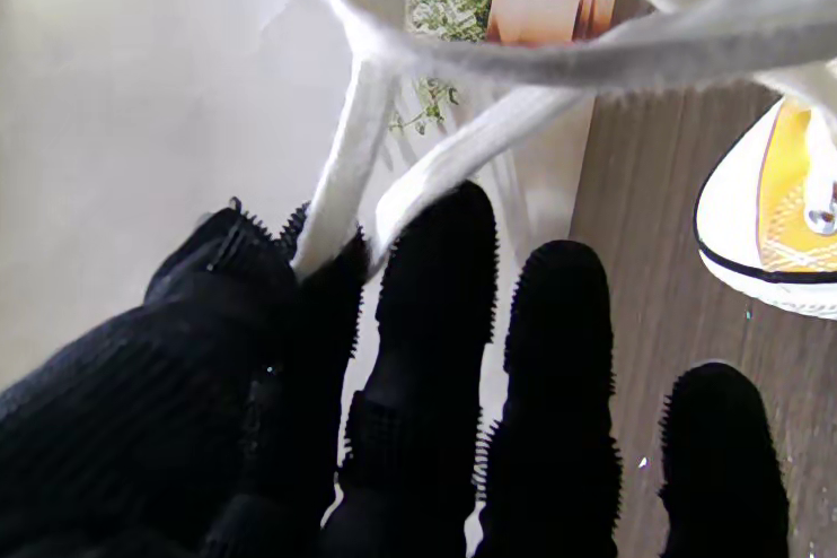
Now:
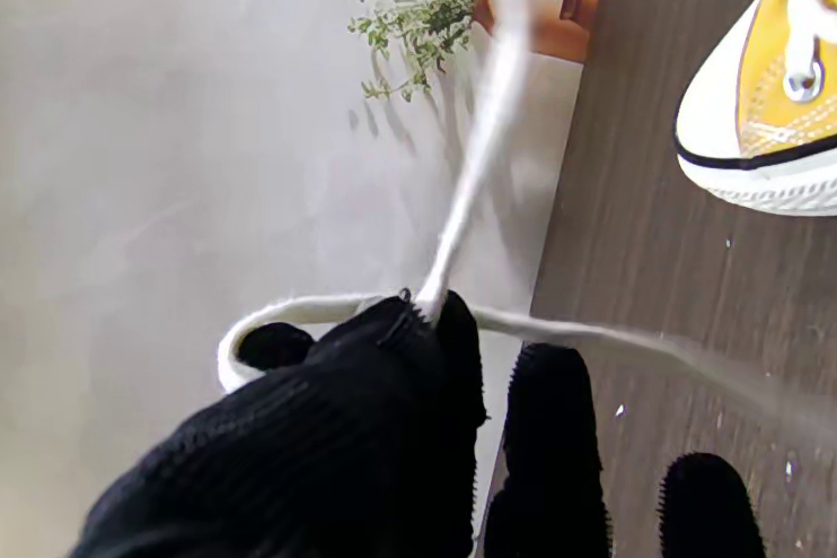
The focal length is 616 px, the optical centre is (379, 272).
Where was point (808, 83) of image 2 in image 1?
[828, 218]
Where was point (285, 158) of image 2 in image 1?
[303, 195]
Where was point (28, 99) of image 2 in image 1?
[50, 147]
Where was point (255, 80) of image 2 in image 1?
[270, 119]
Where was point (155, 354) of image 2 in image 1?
hidden
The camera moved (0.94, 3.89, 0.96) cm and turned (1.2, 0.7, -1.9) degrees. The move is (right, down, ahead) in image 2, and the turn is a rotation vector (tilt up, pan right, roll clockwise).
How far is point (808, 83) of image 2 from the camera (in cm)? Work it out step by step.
In image 1: (828, 218)
Lens distortion: small
Corrected for the turn = (828, 218) rotated by (-1.2, -0.7, 1.9) degrees = (817, 246)
Parallax in y = 246 − 83 = 163 px
Pixels from centre = 246 − 272 = -26 px
Depth = (focal length × move down − pixels from centre × move ahead) ÷ parallax = (616 × 3.89 − (-26) × 0.96) ÷ 163 = (2396.24 − (-24.96)) ÷ 163 = 2421.2 ÷ 163 = 14.9 cm
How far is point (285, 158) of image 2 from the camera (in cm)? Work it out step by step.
In image 1: (303, 195)
Lens distortion: small
Corrected for the turn = (303, 195) rotated by (-1.2, -0.7, 1.9) degrees = (298, 205)
Parallax in y = 205 − 158 = 47 px
Pixels from centre = 205 − 272 = -67 px
Depth = (focal length × move down − pixels from centre × move ahead) ÷ parallax = (616 × 3.89 − (-67) × 0.96) ÷ 47 = (2396.24 − (-64.32)) ÷ 47 = 2460.56 ÷ 47 = 52.4 cm
